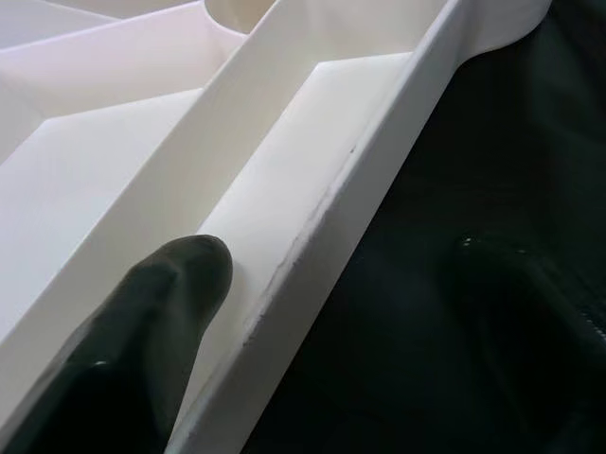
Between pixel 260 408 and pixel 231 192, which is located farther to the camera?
pixel 231 192

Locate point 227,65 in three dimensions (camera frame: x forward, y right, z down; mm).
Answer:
(137, -28, -58)

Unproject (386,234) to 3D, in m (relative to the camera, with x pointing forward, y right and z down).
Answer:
(0.117, 0.024, 0.002)

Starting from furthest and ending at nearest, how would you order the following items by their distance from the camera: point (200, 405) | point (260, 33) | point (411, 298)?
point (260, 33), point (411, 298), point (200, 405)

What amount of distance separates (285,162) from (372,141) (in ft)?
0.213

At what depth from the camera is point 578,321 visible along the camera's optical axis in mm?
61

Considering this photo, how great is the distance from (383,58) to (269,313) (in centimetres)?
13.1

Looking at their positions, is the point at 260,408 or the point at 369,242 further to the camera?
the point at 369,242

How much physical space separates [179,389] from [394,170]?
78mm

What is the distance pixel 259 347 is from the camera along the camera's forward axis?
79 mm

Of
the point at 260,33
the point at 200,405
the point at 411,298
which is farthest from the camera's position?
the point at 260,33

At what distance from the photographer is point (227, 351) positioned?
0.243 ft

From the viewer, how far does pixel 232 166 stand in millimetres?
151

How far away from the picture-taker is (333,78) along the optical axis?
16.8 centimetres

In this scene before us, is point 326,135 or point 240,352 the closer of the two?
point 240,352

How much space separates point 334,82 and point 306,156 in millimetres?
43

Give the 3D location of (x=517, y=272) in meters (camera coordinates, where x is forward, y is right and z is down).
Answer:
(0.072, 0.039, 0.009)

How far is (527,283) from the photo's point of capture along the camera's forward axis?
2.71 inches

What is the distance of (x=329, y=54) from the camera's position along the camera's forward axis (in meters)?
0.173

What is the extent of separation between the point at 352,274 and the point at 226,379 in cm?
5.1

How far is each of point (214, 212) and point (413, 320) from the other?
0.082 m

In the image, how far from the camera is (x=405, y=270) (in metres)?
0.108

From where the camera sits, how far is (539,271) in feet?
0.225
